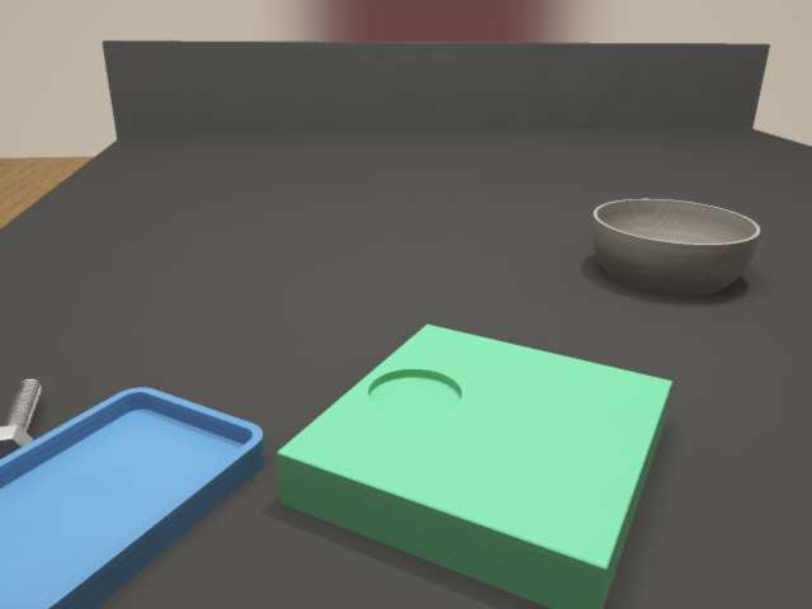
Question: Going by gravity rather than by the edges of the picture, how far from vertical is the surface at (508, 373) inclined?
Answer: around 90 deg

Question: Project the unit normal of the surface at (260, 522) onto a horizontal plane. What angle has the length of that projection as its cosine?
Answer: around 90 deg

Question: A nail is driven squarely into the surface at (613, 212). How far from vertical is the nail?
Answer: around 87 deg

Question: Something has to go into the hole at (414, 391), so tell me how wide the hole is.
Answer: around 40 mm

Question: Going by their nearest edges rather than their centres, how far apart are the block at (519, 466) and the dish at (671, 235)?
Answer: around 149 mm

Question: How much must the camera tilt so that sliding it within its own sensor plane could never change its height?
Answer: around 66 deg

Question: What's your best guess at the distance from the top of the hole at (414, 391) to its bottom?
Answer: around 4 mm

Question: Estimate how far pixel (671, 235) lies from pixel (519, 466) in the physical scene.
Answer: around 343 mm

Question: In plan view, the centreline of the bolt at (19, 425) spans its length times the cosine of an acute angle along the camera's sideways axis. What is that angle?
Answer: around 74 deg

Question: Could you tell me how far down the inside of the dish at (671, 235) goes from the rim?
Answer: around 35 mm

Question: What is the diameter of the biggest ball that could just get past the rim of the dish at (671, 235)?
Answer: around 104 mm

